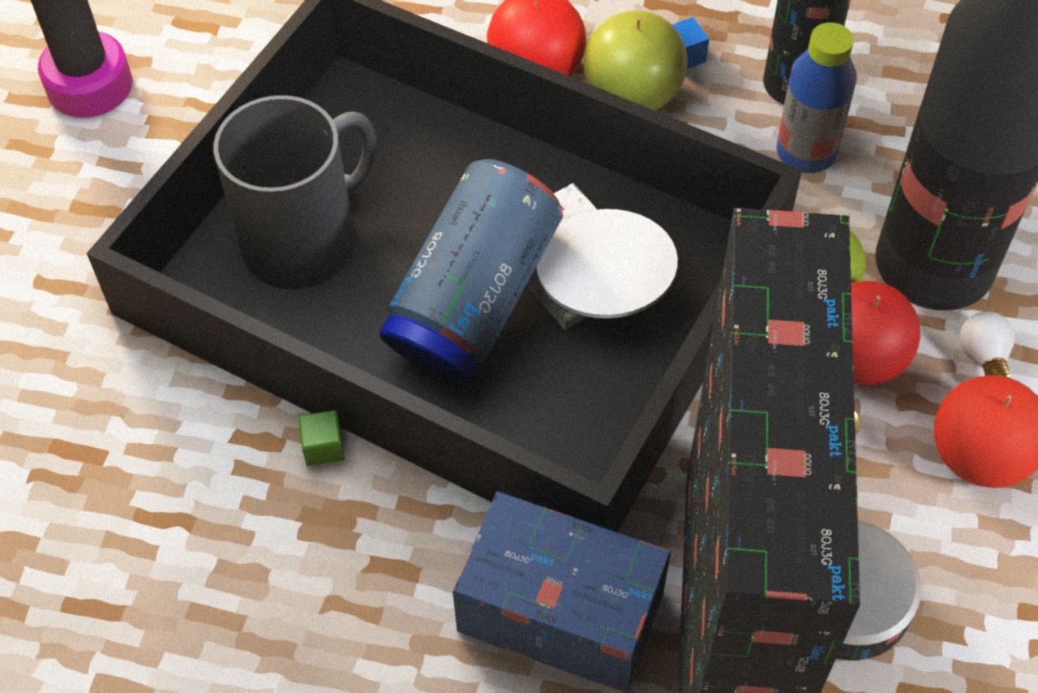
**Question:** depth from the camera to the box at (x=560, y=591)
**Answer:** 92.6 cm.

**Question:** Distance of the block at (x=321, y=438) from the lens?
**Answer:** 102.7 cm.

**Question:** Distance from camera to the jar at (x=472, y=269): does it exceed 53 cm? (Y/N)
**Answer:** Y.

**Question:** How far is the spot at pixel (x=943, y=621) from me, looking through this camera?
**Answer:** 98.1 cm.

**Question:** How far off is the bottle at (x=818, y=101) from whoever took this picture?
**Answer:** 111.0 cm.

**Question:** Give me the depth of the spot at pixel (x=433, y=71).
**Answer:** 119.5 cm.

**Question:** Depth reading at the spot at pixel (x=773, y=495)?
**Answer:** 69.7 cm.

